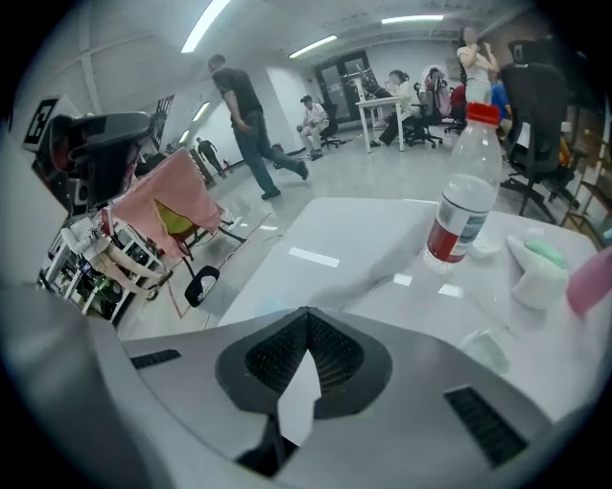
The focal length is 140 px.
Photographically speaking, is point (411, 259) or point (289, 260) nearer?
point (411, 259)

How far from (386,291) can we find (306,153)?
3.60 m

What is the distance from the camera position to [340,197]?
1255 mm

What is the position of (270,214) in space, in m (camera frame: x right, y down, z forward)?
(-0.365, -0.314, 1.468)

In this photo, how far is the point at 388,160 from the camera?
1.51 m

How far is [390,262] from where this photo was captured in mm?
229

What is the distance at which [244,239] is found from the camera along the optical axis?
1.28m

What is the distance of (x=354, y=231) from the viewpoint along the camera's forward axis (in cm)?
30.8

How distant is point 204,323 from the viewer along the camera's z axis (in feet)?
2.58

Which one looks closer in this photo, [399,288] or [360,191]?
[399,288]

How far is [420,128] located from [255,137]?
98.95 inches

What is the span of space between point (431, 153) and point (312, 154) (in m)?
2.06

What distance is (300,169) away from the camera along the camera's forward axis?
1615mm

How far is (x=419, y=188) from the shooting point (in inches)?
38.28

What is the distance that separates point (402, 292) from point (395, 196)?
109.3 cm

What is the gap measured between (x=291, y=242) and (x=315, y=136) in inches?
115.07

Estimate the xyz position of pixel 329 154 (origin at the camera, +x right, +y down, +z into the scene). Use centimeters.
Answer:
(43.6, -168.2, 242.9)

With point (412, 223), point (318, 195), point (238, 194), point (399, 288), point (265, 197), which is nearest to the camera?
point (399, 288)

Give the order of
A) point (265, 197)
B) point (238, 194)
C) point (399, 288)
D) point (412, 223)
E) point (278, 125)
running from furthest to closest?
point (278, 125)
point (238, 194)
point (265, 197)
point (412, 223)
point (399, 288)

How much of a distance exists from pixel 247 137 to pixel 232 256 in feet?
3.96

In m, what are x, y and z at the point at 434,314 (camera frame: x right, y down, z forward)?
(0.175, 0.098, 0.149)

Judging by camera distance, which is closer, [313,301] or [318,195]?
[313,301]

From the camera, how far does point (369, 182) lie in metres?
1.27
